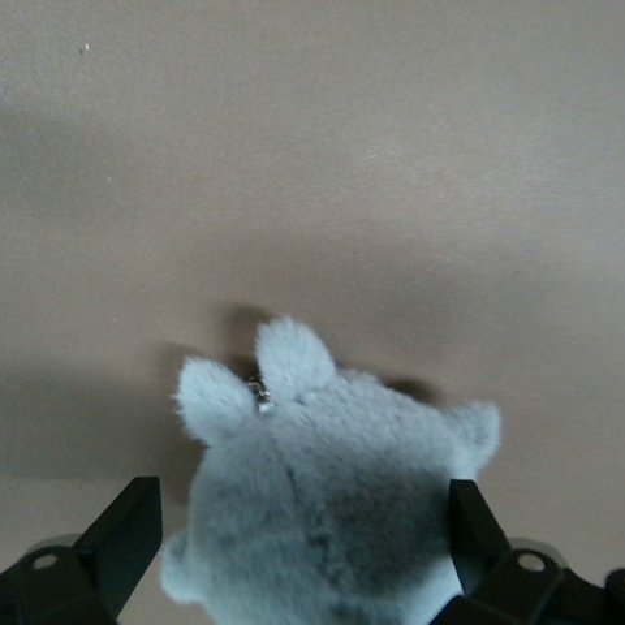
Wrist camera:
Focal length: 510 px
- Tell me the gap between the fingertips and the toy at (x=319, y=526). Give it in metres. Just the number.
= 0.03
